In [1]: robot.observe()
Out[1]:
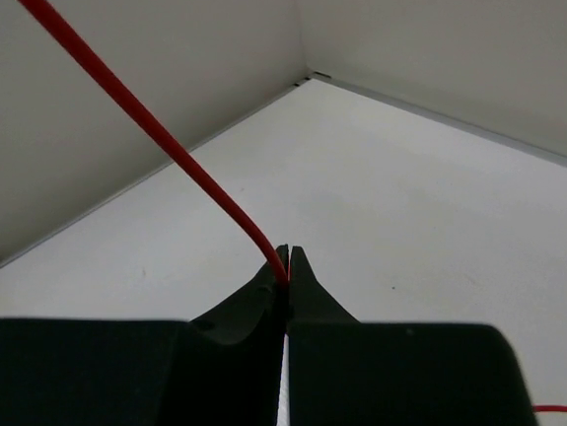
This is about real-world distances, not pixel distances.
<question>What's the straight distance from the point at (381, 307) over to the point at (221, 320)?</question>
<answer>32.5 centimeters</answer>
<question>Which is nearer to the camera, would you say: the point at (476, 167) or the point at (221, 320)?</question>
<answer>The point at (221, 320)</answer>
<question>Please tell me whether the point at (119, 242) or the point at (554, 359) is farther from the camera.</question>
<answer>The point at (119, 242)</answer>
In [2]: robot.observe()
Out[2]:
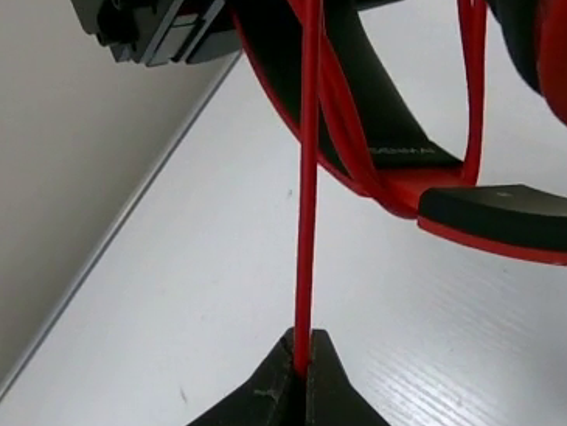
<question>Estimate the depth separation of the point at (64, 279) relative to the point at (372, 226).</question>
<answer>19.8 centimeters</answer>
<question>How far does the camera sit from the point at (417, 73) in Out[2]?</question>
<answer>46.4 centimeters</answer>
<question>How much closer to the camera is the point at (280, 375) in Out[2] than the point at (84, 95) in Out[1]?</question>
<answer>46.2 centimeters</answer>
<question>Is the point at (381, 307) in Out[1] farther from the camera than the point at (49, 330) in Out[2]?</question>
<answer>No</answer>
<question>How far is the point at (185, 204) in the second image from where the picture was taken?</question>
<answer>53.4 centimeters</answer>
